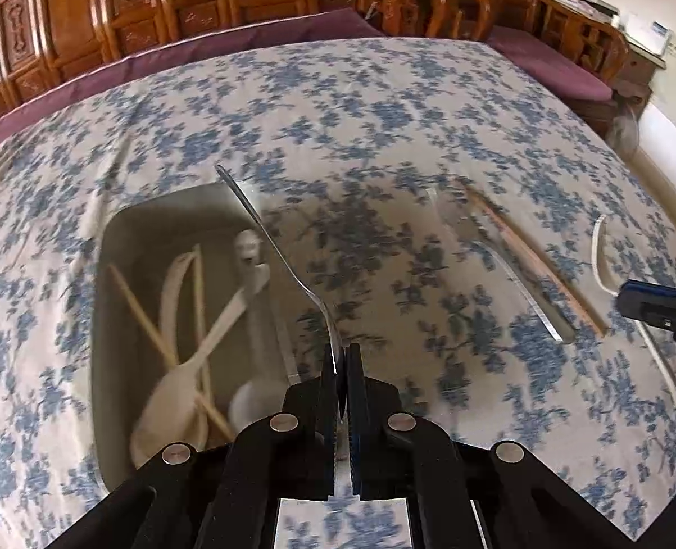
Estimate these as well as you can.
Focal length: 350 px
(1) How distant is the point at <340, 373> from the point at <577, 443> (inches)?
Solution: 8 inches
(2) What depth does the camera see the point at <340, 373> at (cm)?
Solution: 11 centimetres
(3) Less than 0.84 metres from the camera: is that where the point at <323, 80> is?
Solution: Yes
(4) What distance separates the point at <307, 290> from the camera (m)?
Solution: 0.25 metres
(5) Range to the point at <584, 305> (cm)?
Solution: 25 centimetres
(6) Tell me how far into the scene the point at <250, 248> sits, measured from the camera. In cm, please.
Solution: 27 centimetres
